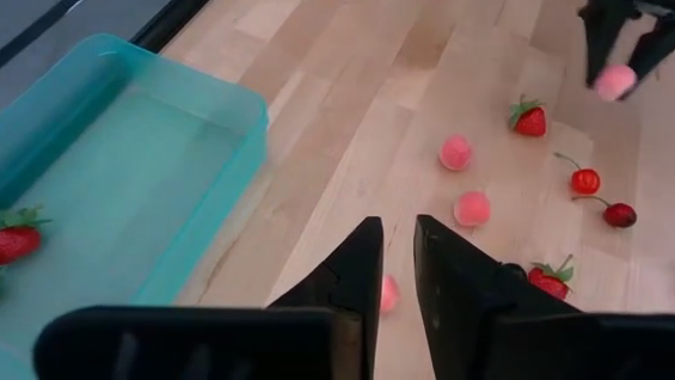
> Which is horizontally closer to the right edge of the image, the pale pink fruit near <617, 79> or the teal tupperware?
the pale pink fruit
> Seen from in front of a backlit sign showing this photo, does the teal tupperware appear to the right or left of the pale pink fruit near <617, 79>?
left
